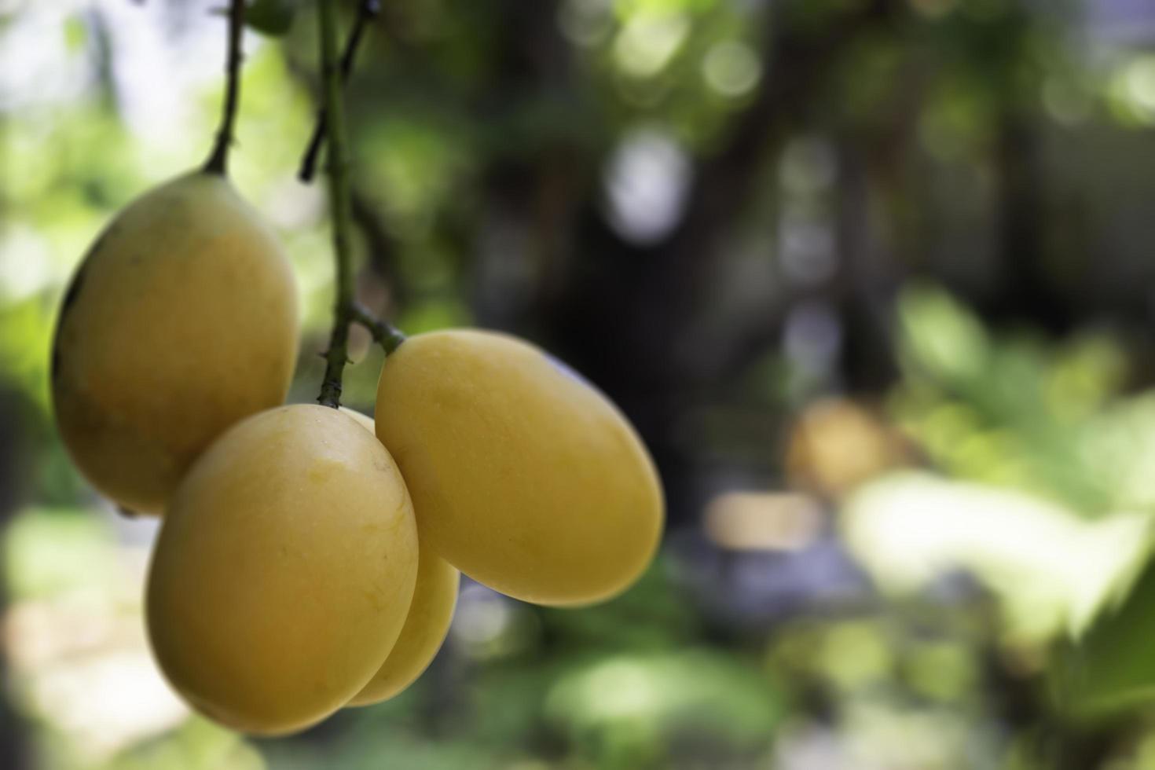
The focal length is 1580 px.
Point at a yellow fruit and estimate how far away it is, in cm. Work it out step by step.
Location: (170, 336)
Endpoints: (108, 496), (232, 188)
Size in the image = sqrt((232 - 108)**2 + (496 - 188)**2) = 332 px
Real size ~ 5.9 cm
Distance from the camera = focal length * real size / size in the image = 1580 * 5.9 / 332 = 28.1 cm
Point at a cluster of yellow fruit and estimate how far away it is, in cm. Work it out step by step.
Location: (316, 482)
Endpoints: (56, 343), (606, 597)
Size in the image = sqrt((606 - 56)**2 + (597 - 343)**2) = 606 px
Real size ~ 10.3 cm
Distance from the camera = focal length * real size / size in the image = 1580 * 10.3 / 606 = 26.9 cm
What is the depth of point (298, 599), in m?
0.24
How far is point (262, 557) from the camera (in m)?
0.24
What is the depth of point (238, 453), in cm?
25.4
